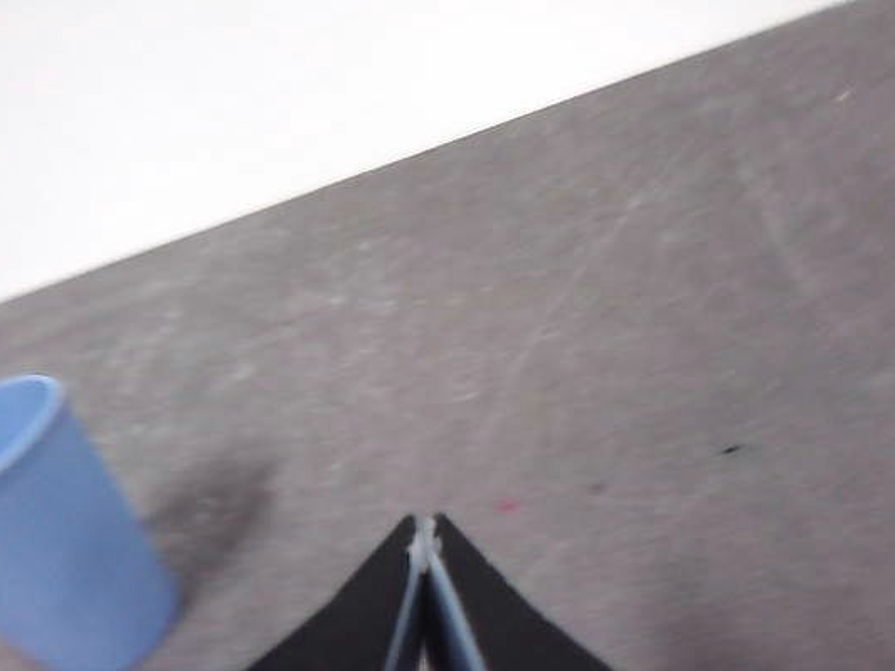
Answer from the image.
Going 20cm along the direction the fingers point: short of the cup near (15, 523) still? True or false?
False.
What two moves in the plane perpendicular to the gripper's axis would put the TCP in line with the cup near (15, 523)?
Go 0.136m left and 0.062m down.
